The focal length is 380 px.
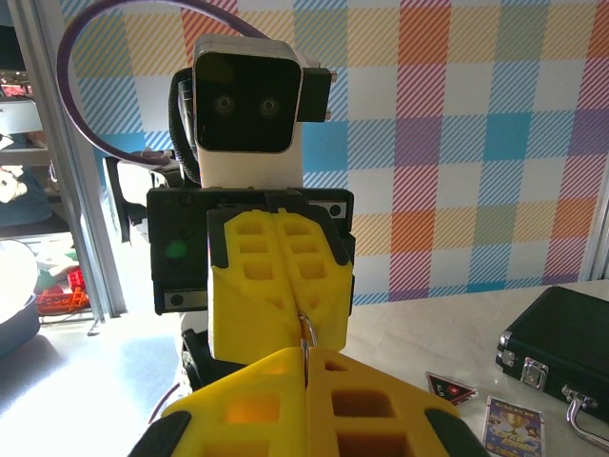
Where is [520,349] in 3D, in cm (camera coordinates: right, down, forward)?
(29.0, 15.7, 48.6)

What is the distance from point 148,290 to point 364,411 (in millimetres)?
716

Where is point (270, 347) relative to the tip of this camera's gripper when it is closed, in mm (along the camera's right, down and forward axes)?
(-10, 0, 20)

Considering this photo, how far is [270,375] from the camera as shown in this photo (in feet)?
0.251

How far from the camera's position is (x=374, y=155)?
678 millimetres

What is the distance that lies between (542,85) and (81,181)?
82.9cm

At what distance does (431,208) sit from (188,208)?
639mm

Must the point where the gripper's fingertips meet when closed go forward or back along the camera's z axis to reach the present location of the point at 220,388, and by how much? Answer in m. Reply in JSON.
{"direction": "back", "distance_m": 0.022}

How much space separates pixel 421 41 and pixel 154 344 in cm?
67.5

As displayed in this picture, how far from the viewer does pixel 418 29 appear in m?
0.614

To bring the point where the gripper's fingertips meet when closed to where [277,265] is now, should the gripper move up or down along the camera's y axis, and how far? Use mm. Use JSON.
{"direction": "up", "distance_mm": 23}

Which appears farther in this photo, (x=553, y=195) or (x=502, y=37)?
(x=553, y=195)

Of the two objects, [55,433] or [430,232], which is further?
[430,232]

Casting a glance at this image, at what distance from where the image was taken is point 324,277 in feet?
0.424

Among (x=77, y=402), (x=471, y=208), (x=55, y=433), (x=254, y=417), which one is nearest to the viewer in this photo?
(x=254, y=417)

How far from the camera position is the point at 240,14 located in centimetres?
57.9

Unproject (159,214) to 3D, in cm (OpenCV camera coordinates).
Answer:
(-6.1, -0.7, 16.2)

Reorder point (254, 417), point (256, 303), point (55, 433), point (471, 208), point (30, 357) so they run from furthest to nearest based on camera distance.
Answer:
point (471, 208)
point (30, 357)
point (55, 433)
point (256, 303)
point (254, 417)

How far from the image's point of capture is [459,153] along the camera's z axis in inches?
27.38

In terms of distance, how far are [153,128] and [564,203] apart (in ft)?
2.646

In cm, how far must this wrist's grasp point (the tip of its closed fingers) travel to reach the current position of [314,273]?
4.4

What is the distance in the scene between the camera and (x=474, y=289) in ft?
2.641

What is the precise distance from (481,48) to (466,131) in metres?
0.140

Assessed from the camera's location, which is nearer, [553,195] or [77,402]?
[77,402]

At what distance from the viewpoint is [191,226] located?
0.169m

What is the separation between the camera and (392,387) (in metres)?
0.070

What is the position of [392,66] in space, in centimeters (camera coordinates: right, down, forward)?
(15.6, -27.7, 62.9)
